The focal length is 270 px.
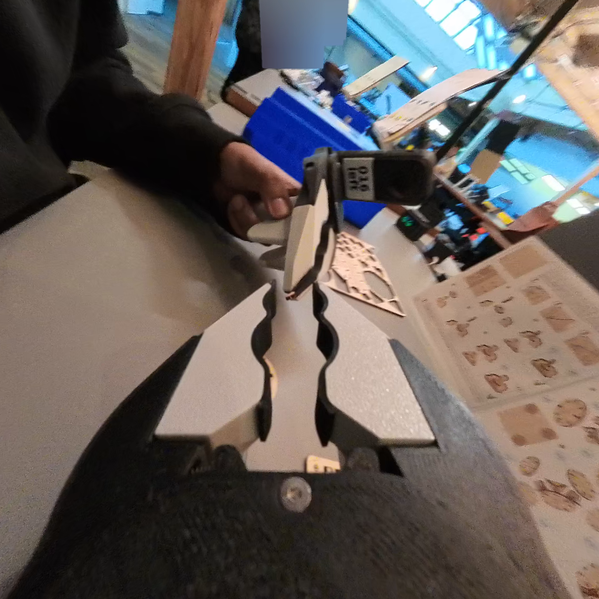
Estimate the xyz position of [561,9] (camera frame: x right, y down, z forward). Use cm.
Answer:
(108.9, -119.8, 117.1)

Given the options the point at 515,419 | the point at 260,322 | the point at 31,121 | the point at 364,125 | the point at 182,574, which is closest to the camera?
the point at 182,574

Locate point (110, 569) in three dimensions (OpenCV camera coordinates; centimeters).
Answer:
(-2.9, 4.1, 4.0)

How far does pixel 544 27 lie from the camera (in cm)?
120.3

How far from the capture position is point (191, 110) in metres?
0.271

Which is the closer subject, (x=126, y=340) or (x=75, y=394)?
(x=75, y=394)

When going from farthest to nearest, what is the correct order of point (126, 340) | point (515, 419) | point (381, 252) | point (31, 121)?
point (381, 252), point (515, 419), point (31, 121), point (126, 340)

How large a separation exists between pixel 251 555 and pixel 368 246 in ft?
1.674

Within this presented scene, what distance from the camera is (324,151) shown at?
0.224m

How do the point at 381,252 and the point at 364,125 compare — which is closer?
the point at 381,252

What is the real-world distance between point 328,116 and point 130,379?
1.733 metres

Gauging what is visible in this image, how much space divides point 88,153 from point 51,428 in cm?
27.8

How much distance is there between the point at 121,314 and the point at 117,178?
173 mm

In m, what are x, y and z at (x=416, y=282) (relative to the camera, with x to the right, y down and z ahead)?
(0.233, -0.033, 0.539)

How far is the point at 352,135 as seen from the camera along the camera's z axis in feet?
5.018

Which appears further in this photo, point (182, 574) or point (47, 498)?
point (47, 498)

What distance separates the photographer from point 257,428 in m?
0.072

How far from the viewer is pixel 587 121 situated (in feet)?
16.272

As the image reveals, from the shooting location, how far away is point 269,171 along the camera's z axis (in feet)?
0.760

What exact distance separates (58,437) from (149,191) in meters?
0.247

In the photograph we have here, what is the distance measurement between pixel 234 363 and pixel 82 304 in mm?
151

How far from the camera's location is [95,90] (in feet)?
0.863

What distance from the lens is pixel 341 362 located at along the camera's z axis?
0.274 feet
